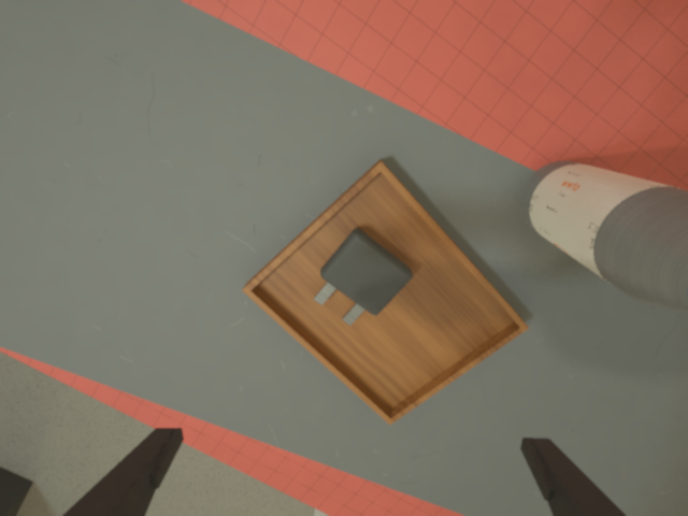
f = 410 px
Question: What distance is the plug at pixel (x=363, y=275) from the camera at, in inches?
Answer: approximately 9 inches

Question: How far into the scene is the tray at pixel (x=413, y=326), counting from the camera, in inches?
Answer: approximately 10 inches

Question: Find the distance between the tray at pixel (x=413, y=326) and the plug at pixel (x=363, y=275). Report lengths in inches.
Answer: approximately 2 inches

Question: Does the camera see pixel (x=239, y=284) from a shorter distance than the bottle at pixel (x=615, y=228)? (Y/N)
Answer: N

Question: In terms of distance from the camera, does pixel (x=562, y=225) exceed pixel (x=2, y=89)? (Y/N)
Answer: N

Question: Hey, which is nearer the camera, pixel (x=231, y=499) or pixel (x=402, y=502)?
Answer: pixel (x=402, y=502)

